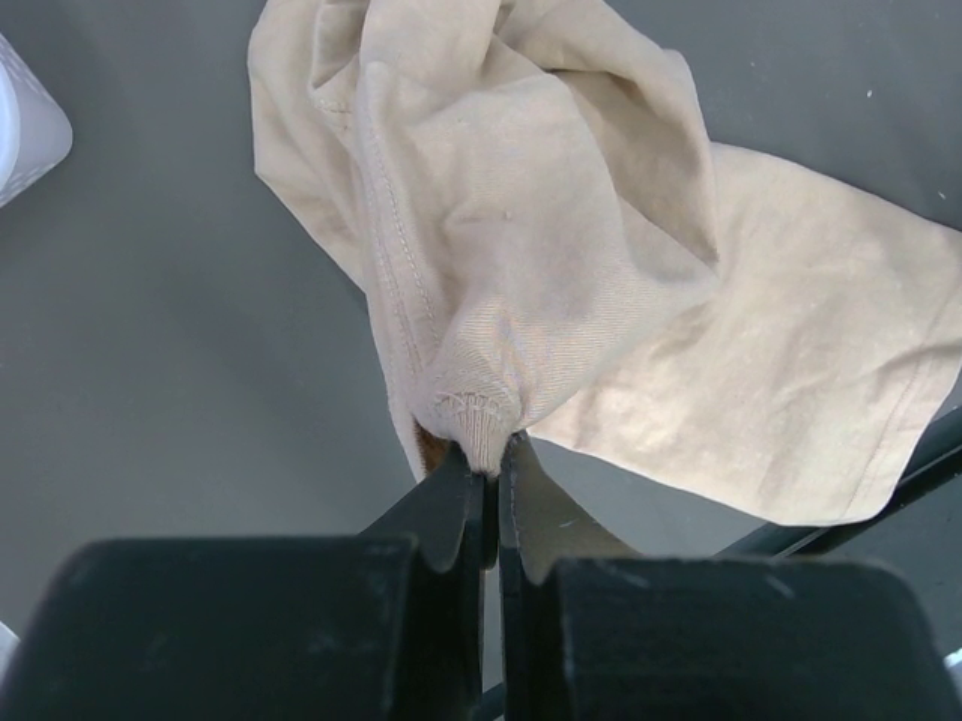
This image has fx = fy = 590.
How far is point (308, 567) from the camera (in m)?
0.034
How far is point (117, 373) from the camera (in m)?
0.326
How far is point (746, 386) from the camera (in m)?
0.343
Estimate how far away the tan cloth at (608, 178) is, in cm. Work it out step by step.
Actual span: about 21.6 cm
Opposite edges: (572, 448), (629, 28)
Span in pixels = sqrt((629 - 572)^2 + (448 - 28)^2) = 424 px
Distance = focal length * actual span / span in pixels = 590 * 21.6 / 424 = 30.1 cm
